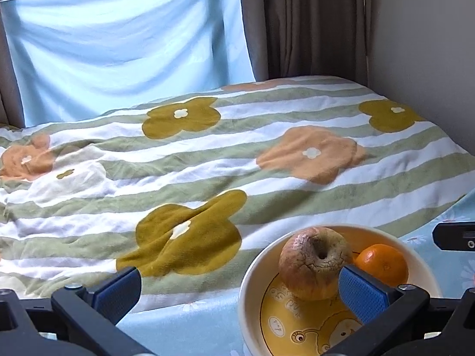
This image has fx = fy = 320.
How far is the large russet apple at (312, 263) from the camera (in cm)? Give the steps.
Actual size: about 7.2 cm
Endpoints: (297, 297), (329, 228)
Size in the image = sqrt((329 - 297)^2 + (297 - 228)^2) = 76 px
Distance = focal length * actual size / size in the image = 320 * 7.2 / 76 = 30.3 cm
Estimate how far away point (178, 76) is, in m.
1.425
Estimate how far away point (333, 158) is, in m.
0.808
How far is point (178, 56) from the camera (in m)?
1.378
